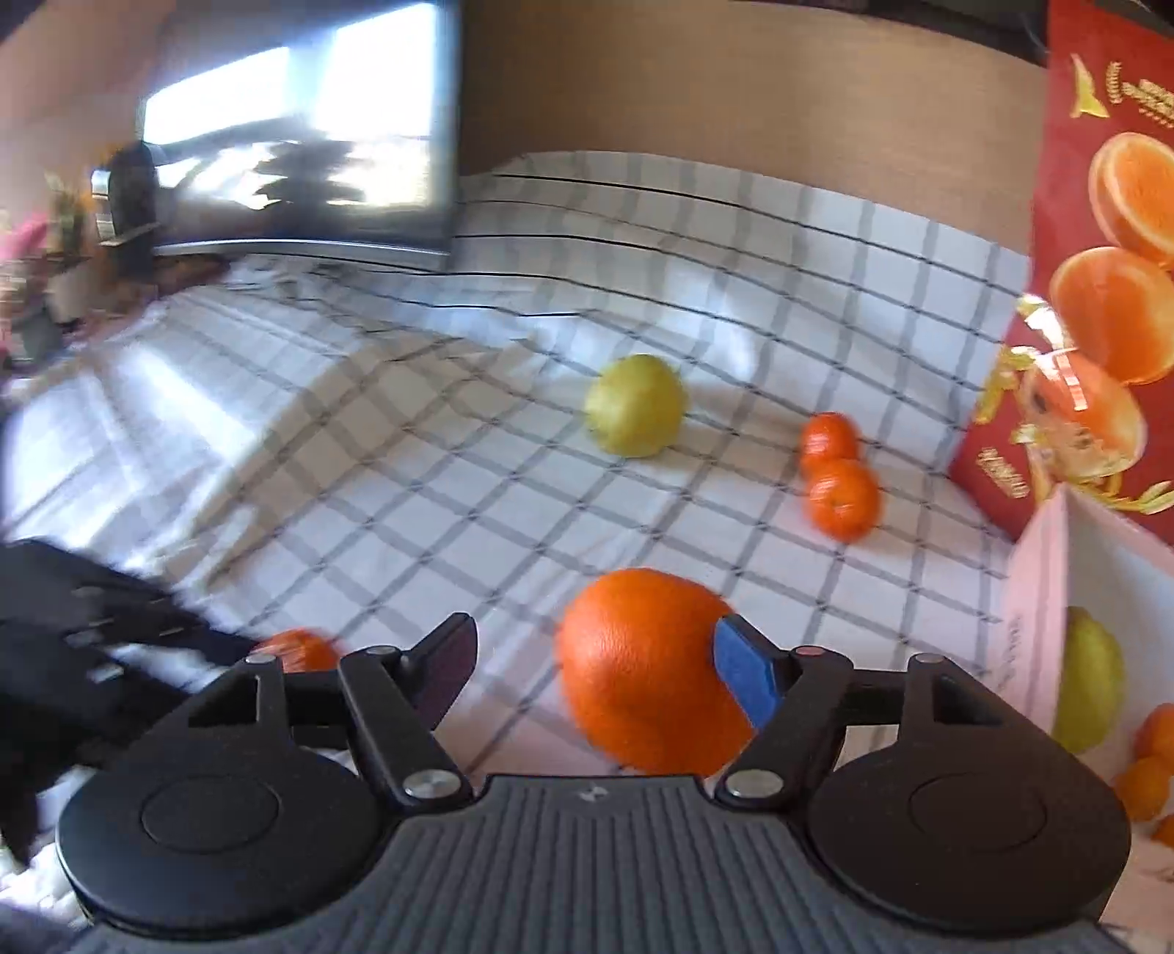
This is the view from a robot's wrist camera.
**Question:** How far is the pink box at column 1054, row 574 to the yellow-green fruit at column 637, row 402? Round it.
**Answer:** approx. 24 centimeters

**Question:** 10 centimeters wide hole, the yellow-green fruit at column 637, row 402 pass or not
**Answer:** yes

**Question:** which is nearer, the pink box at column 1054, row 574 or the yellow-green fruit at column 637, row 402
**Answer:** the pink box

